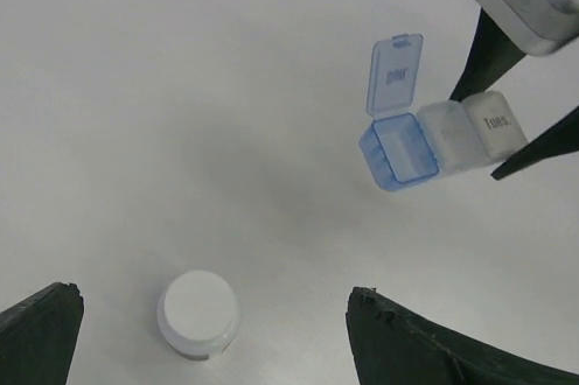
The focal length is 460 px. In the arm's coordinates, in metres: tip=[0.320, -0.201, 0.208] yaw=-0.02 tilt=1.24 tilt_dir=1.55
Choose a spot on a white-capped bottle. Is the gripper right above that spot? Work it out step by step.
White-capped bottle: pixel (196, 313)
Where the gripper would land: (212, 342)
Error right in the image ≈ -0.009 m
Error up in the image ≈ 0.015 m
Image right, in the arm's axes = (cos(yaw), sin(yaw)) = (cos(-0.02), sin(-0.02)) = (1.000, -0.020)
Image up, in the arm's axes = (-sin(yaw), cos(yaw)) = (0.020, 1.000)
Move = error right · image right + error up · image up = -0.009 · (1.000, -0.020) + 0.015 · (0.020, 1.000) = (-0.009, 0.015) m
Target = tip + move = (0.320, -0.201) + (-0.009, 0.015) = (0.311, -0.186) m
Distance to move = √((-0.009)² + 0.015²) = 0.017 m
Lined up (within 0.02 m)? 0.017 < 0.02, so yes
